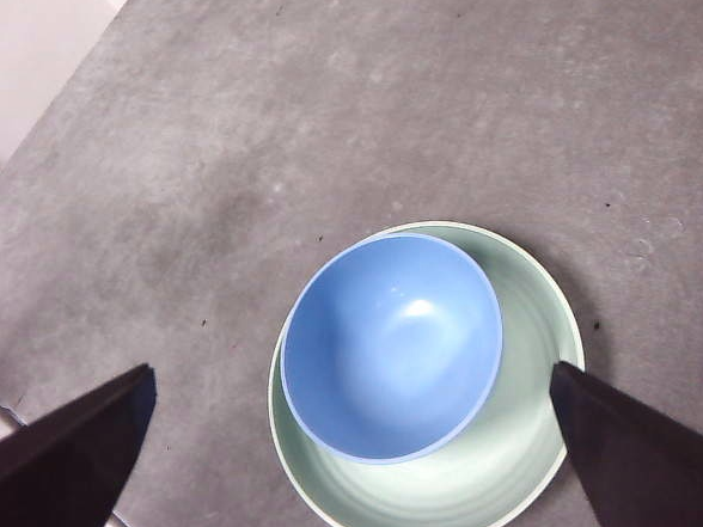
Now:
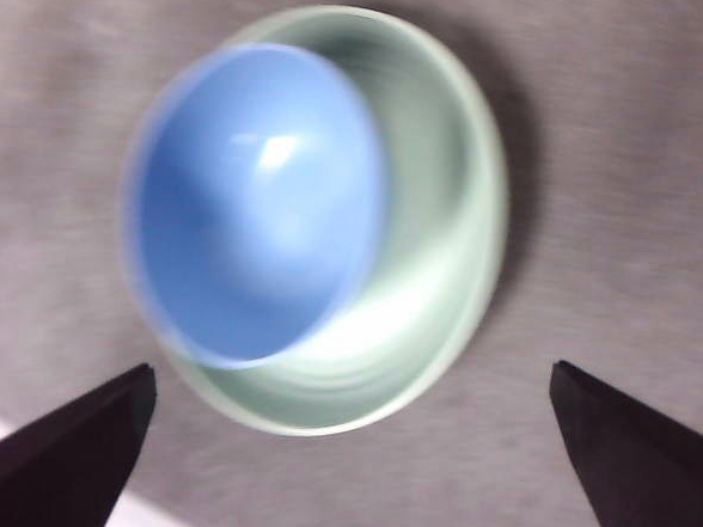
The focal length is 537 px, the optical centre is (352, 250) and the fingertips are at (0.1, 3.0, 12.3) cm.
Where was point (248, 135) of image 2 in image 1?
[387, 294]
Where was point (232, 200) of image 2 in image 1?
[359, 339]
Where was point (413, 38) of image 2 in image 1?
[526, 259]
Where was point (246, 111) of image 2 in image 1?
[395, 276]
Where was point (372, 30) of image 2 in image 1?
[497, 248]
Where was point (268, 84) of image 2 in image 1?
[419, 262]
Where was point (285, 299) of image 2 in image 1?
[388, 427]
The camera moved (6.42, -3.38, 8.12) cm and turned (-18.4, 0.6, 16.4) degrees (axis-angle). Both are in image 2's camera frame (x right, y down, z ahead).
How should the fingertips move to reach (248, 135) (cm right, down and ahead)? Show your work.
Same point in image 1: (387, 294)
Lens distortion: small
With the camera's turn undone = (387, 294) rotated by (18.4, -0.6, -16.4) degrees = (368, 110)
Disparity in x = 368 - 248 = 120 px
Pixels from centre = 368 - 352 = 16 px
Depth = (focal length * move right - pixels from centre * move ahead) / disparity = (537 * 6.42 - 16 * 8.12) / 120 = (3447.54 - 129.92) / 120 = 3317.62 / 120 = 27.6 cm
Right of the camera = (x - centre x) * depth / focal length = (248 - 352) * 27.6 / 537 = -5.3 cm
Down from the camera = (y - centre y) * depth / focal length = (135 - 250) * 27.6 / 537 = -5.9 cm
From the fingertips = (right, down, depth) - fingertips = (-5.3, -5.9, 27.6) - (0.1, 3.0, 12.3) = (-5.4, -8.9, 15.3) cm
Between the fingers? no
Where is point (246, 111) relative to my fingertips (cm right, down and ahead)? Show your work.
Same point in image 1: (395, 276)
Lens distortion: small
With the camera's turn undone = (395, 276) rotated by (18.4, -0.6, -16.4) degrees = (371, 89)
Disparity in x = 371 - 246 = 125 px
Pixels from centre = 371 - 352 = 19 px
Depth = (focal length * move right - pixels from centre * move ahead) / disparity = (537 * 6.42 - 19 * 8.12) / 125 = (3447.54 - 154.28) / 125 = 3293.26 / 125 = 26.3 cm
Right of the camera = (x - centre x) * depth / focal length = (246 - 352) * 26.3 / 537 = -5.2 cm
Down from the camera = (y - centre y) * depth / focal length = (111 - 250) * 26.3 / 537 = -6.8 cm
From the fingertips = (right, down, depth) - fingertips = (-5.2, -6.8, 26.3) - (0.1, 3.0, 12.3) = (-5.3, -9.8, 14.0) cm
Between the fingers? no
